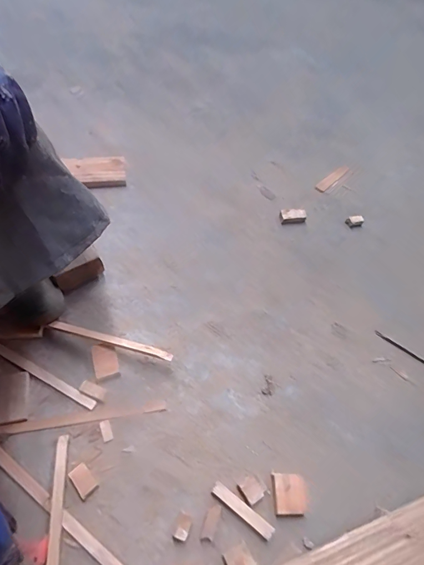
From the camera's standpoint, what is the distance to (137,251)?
84.3 centimetres

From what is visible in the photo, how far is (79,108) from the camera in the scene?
1.14 metres

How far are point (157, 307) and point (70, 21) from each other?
133.3cm

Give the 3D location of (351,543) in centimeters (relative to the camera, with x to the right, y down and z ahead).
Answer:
(19.4, 36.5, 51.2)

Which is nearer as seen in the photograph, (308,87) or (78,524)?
(78,524)

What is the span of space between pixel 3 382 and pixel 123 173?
57.3cm

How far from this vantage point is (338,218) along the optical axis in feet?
3.08

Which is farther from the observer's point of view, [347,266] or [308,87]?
[308,87]

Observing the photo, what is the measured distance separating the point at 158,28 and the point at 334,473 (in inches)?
66.67

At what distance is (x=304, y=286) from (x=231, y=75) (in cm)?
93.2

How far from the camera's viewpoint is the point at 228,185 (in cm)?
99.6

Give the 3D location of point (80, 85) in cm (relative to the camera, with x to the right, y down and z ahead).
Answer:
(-42.9, -64.0, 119.0)

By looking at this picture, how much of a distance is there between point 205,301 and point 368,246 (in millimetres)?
440

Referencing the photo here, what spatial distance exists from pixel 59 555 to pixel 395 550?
1.573 feet

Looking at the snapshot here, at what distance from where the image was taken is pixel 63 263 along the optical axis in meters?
0.50

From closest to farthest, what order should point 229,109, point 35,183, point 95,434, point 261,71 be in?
point 35,183
point 95,434
point 229,109
point 261,71

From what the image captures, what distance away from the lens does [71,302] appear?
2.507ft

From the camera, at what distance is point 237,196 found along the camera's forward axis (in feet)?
3.17

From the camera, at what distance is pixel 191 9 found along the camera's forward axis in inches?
63.36

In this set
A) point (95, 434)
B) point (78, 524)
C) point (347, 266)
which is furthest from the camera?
point (347, 266)

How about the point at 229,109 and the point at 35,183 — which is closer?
the point at 35,183

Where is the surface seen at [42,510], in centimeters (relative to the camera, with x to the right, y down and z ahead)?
(-25.8, 34.8, 55.8)

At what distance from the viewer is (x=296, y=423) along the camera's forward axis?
66.6 cm
